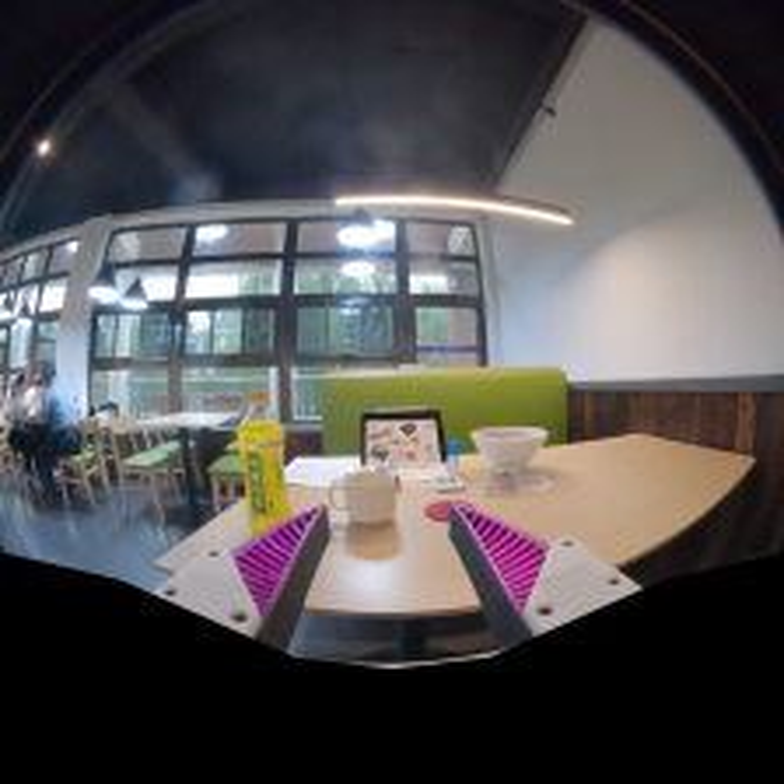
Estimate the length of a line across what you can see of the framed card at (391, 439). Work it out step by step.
Actual size ≈ 24.4 cm
Endpoints: (362, 439), (442, 439)
Size in pixels = 442 - 362 = 80 px
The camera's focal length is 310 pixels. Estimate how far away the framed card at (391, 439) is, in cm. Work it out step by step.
Depth = focal length * actual size / size in pixels = 310 * 24.4 / 80 = 94.5 cm
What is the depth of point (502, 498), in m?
0.546
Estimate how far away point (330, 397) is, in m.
1.492
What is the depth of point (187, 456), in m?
1.886
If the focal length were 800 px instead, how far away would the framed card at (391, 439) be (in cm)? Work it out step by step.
Depth = focal length * actual size / size in pixels = 800 * 24.4 / 80 = 244.0 cm
